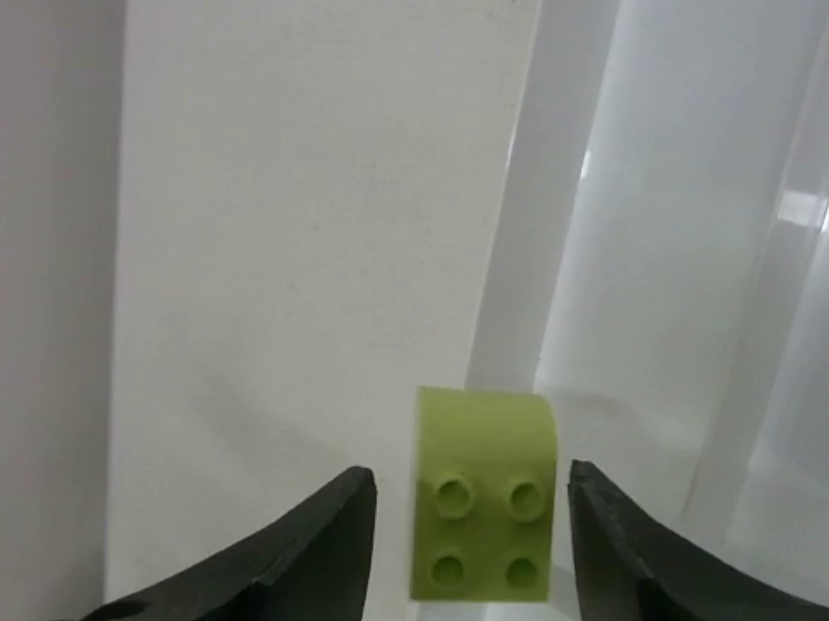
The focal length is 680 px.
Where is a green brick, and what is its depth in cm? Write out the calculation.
Location: (485, 479)
Edges: (480, 601), (488, 392)
Apparent size = sqrt((488 - 480)^2 + (601 - 392)^2) = 209 px
True size ≈ 4.6 cm
Depth = focal length * true size / apparent size = 680 * 4.6 / 209 = 15.0 cm
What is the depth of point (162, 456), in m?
0.471
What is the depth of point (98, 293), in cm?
56.7
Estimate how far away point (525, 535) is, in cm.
14.8
